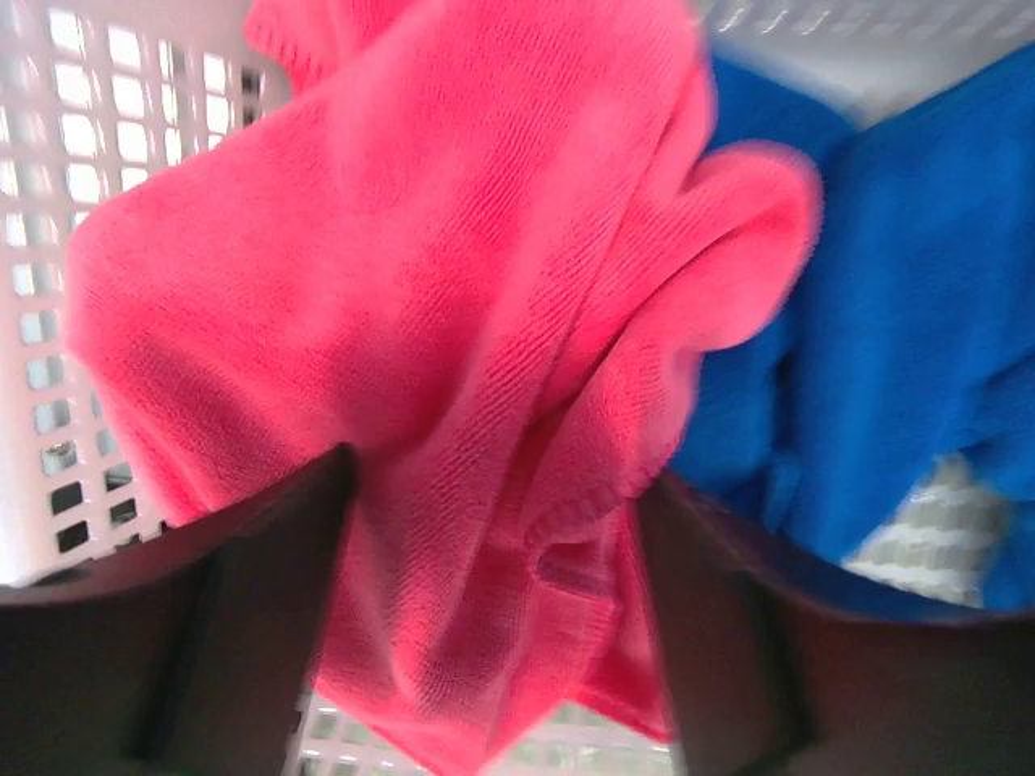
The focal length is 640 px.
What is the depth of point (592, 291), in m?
0.122
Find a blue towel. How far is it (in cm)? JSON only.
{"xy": [893, 362], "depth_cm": 16.5}
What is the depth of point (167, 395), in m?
0.135
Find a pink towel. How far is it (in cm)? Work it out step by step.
Location: (464, 265)
Edges: (71, 242), (684, 423)
Size in the image = sqrt((684 - 71)**2 + (423 - 242)**2) = 639 px
Actual size ~ 13.3 cm
Distance = focal length * actual size / size in the image = 640 * 13.3 / 639 = 13.3 cm
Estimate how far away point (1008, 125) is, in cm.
14.4
